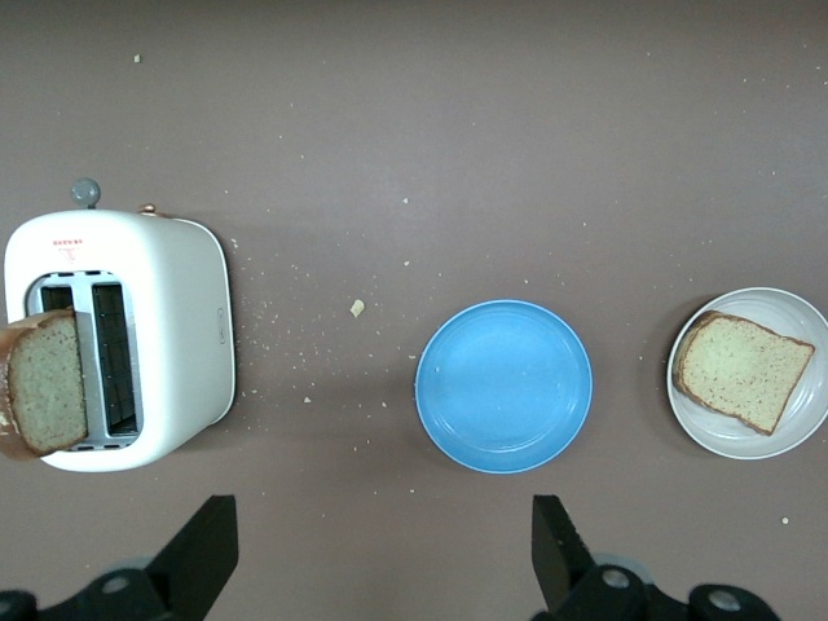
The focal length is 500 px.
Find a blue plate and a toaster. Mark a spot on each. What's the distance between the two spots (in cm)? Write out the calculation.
Blue plate: at (505, 374), depth ≈ 57.6 cm
Toaster: at (142, 277), depth ≈ 40.7 cm
Offset in the image plane ≈ 33.9 cm
Depth offset = 57.6 − 40.7 = 16.9 cm
Distance = √(offset in the image plane² + depth offset²) = √(33.9² + 16.9²) = 37.9 cm
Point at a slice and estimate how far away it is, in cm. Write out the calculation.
Pixel: (740, 369)
Opposite edges: (682, 340), (792, 391)
Size in the image = √((792 − 682)² + (391 − 340)²) = 121 px
Actual size ≈ 14.1 cm
Distance from the camera = focal length × actual size ÷ size in the image = 500 × 14.1 ÷ 121 = 58.3 cm
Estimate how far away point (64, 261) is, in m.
0.402
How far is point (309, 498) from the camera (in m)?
0.592
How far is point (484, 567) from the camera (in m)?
0.605
